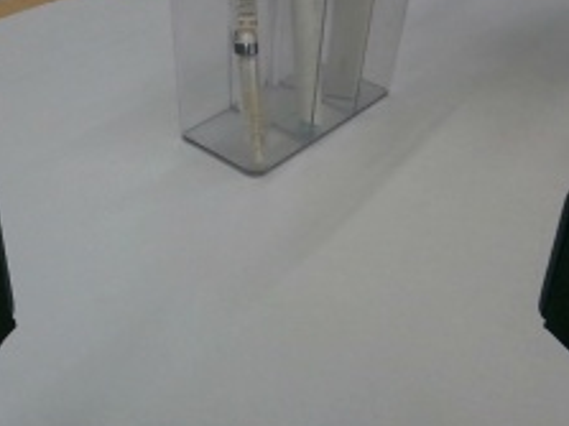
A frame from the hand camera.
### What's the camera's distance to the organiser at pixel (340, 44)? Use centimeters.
About 28.2 centimeters.

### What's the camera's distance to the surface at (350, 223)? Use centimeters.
About 25.8 centimeters.

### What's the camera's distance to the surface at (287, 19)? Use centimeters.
About 24.0 centimeters.

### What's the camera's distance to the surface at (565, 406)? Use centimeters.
About 19.0 centimeters.

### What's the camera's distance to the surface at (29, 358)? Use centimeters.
About 18.9 centimeters.

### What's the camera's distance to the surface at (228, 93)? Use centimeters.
About 26.0 centimeters.

